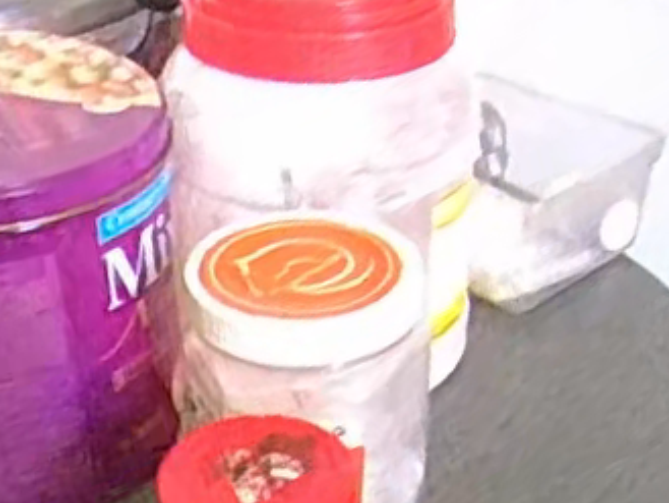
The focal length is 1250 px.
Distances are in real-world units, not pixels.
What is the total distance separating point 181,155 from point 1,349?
11.5cm

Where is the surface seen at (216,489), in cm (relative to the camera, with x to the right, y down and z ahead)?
(-3.8, 7.7, 40.6)

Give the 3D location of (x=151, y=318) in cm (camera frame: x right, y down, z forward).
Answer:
(-7.4, 2.7, 51.0)

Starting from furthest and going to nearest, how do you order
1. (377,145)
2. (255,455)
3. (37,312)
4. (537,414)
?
1. (537,414)
2. (377,145)
3. (37,312)
4. (255,455)

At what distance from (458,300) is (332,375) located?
15.9 cm

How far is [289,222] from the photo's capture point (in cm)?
47.9

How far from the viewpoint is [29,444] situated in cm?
49.6

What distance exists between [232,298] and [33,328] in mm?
85

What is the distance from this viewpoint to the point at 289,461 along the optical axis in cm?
41.2

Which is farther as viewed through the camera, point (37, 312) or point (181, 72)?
point (181, 72)

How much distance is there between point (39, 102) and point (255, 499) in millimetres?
189

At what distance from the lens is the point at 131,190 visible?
0.488 metres

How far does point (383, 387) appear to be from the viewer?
0.464m

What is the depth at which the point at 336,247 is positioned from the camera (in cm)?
46.7

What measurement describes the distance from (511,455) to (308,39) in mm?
203

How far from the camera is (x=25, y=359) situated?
18.89 inches

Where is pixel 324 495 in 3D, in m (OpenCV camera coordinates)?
(-0.003, 0.080, 0.405)

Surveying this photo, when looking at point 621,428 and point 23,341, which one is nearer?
point 23,341

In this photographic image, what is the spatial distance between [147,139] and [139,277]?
0.178 feet

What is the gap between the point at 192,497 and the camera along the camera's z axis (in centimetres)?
40.0

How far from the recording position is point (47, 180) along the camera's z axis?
46.5 cm

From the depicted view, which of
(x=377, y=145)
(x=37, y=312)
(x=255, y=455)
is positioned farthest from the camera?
(x=377, y=145)

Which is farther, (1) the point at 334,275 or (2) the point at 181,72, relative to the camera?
(2) the point at 181,72
